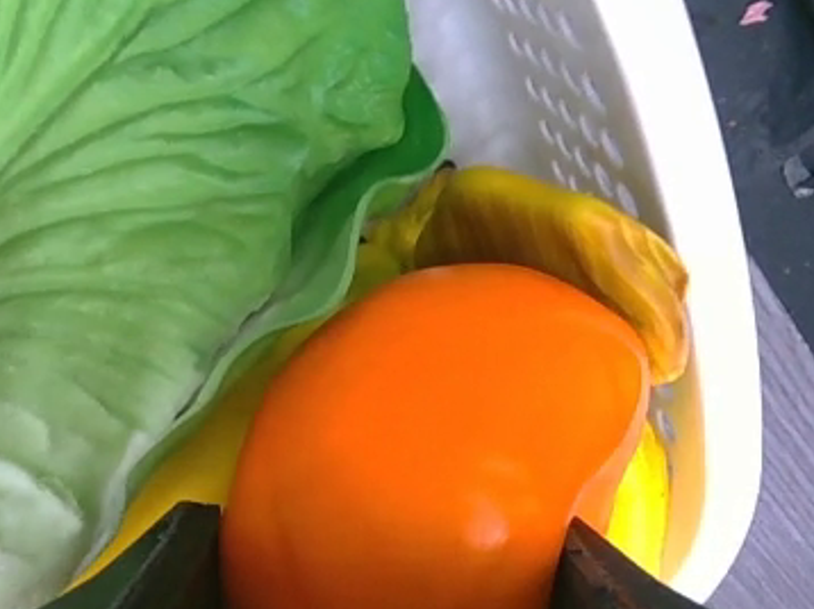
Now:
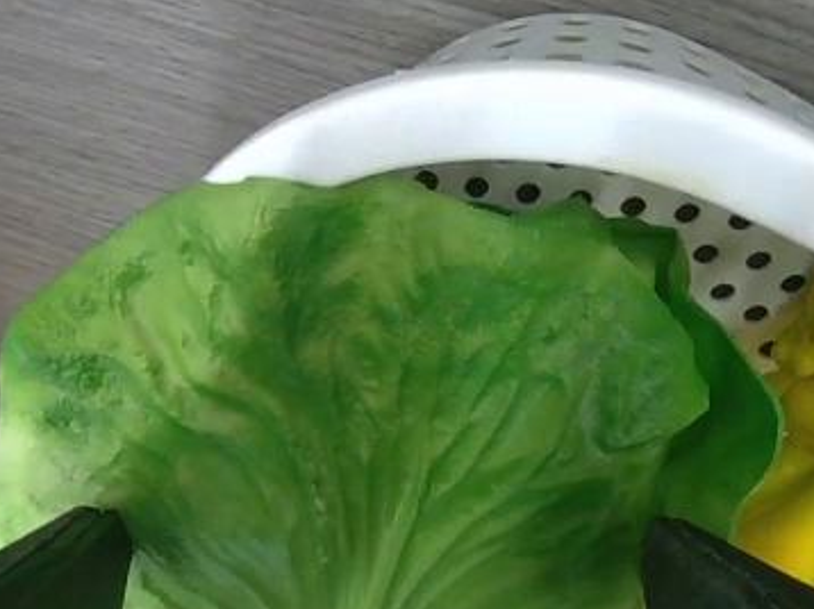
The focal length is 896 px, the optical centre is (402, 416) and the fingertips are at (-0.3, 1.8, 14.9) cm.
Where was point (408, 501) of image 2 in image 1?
[105, 36]
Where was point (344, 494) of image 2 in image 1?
out of view
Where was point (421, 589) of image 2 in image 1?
[74, 151]
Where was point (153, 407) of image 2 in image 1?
out of view
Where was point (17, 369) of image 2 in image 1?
out of view
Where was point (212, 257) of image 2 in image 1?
out of view
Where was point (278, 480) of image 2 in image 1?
out of view
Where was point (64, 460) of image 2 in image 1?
out of view
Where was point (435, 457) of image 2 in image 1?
[161, 1]
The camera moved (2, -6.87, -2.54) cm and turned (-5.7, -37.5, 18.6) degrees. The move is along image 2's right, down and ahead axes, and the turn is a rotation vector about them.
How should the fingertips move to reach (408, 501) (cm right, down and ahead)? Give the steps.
Same point in image 1: (105, 36)
Lens distortion: small
With the camera's turn undone = (105, 36) rotated by (5.7, 37.5, -18.6) degrees = (578, -37)
Parallax in y = -37 - 501 = -538 px
Pixels from centre = -37 - 416 = -453 px
Depth = (focal length * move down - pixels from centre * move ahead) / parallax = (896 * (-6.87) - (-453) * (-2.54)) / (-538) = (-6155.52 - 1150.62) / (-538) = -7306.14 / (-538) = 13.6 cm
Right of the camera = (x - centre x) * depth / focal length = (408 - 402) * 13.6 / 896 = 0.1 cm
Down from the camera = (y - centre y) * depth / focal length = (501 - 416) * 13.6 / 896 = 1.3 cm
From the fingertips = (right, down, depth) - fingertips = (0.1, 1.3, 13.6) - (-0.3, 1.8, 14.9) = (0.4, -0.5, -1.3) cm
Is that point where the fingertips would close? maybe
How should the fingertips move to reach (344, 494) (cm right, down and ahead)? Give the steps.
Same point in image 1: out of view, so can't triangulate
Depth: about 13.6 cm
Right of the camera = (x - centre x) * depth / focal length = (344 - 402) * 13.6 / 896 = -0.9 cm
Down from the camera = (y - centre y) * depth / focal length = (494 - 416) * 13.6 / 896 = 1.2 cm
From the fingertips = (right, down, depth) - fingertips = (-0.9, 1.2, 13.6) - (-0.3, 1.8, 14.9) = (-0.6, -0.6, -1.3) cm
Is that point where the fingertips would close? maybe
